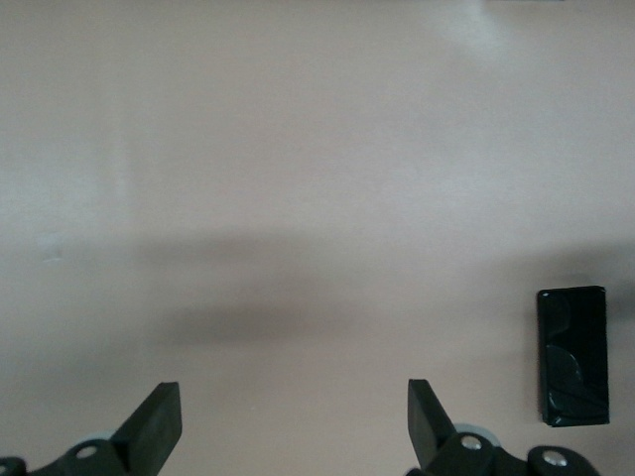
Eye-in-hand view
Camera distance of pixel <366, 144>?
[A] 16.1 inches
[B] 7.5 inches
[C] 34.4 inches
A
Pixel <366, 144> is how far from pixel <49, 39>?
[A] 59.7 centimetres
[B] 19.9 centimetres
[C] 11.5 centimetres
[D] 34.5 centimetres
D
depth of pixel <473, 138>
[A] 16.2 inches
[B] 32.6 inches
A
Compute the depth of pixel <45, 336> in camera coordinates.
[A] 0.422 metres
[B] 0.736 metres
A
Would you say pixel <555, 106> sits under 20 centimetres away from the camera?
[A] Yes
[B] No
B
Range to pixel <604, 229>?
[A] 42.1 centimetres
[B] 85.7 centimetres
A
